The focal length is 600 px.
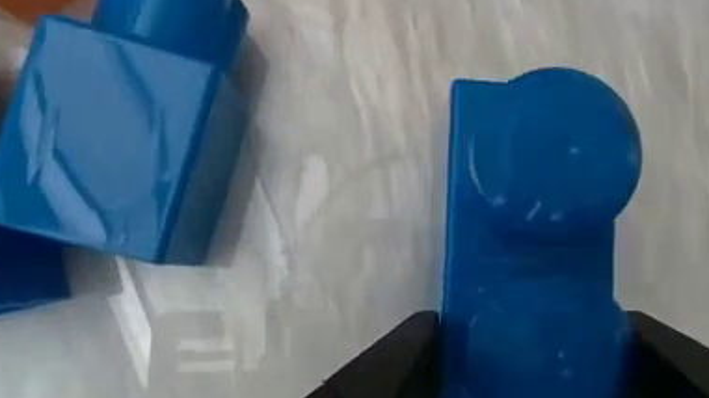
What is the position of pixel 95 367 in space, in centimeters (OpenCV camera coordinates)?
(-5.6, 3.7, 14.0)

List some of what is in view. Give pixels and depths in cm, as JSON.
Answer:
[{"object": "blue two-stud block", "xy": [533, 259], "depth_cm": 9.5}]

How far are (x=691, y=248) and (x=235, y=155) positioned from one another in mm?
116

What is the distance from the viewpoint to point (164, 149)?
111 millimetres

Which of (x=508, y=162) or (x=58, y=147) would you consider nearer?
(x=508, y=162)

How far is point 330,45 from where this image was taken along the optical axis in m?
0.149

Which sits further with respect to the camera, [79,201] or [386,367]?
[79,201]

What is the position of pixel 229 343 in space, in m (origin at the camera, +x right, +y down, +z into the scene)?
(-0.028, 0.033, 0.141)

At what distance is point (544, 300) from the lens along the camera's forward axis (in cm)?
8.2

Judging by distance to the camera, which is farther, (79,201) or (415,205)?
(415,205)

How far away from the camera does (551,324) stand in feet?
0.262

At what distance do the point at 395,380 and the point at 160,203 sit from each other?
5.6cm

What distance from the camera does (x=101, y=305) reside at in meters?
0.141

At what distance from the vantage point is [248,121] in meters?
0.144

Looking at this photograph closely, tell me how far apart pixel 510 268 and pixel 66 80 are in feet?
0.267

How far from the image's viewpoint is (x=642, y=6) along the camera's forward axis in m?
0.152

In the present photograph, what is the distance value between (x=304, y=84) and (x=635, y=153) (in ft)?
0.281

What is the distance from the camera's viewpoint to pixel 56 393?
139 millimetres
